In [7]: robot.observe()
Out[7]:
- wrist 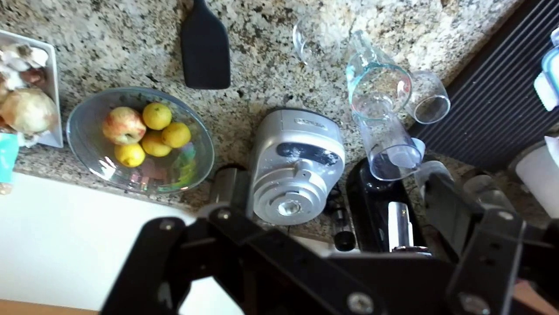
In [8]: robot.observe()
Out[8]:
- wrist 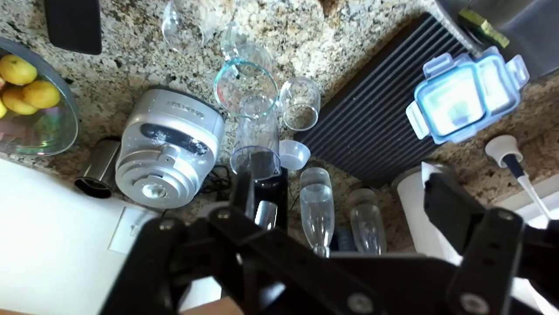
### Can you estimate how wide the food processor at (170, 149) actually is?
19.6 cm.

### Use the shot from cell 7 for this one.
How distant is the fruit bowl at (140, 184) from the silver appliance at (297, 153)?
36.6 cm.

